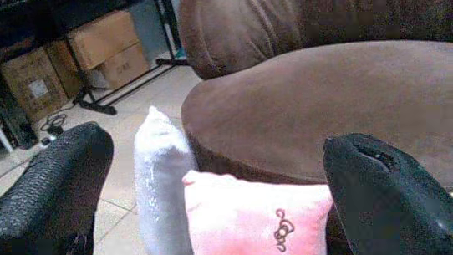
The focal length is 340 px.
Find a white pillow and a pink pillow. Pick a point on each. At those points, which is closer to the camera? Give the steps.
White pillow: at (162, 154), depth ≈ 68.4 cm
Pink pillow: at (257, 233), depth ≈ 52.6 cm
Compare the depths: 52.6 < 68.4
Closer to the camera: pink pillow
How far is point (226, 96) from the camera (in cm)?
76.3
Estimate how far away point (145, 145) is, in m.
0.73
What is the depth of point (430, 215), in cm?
6.2
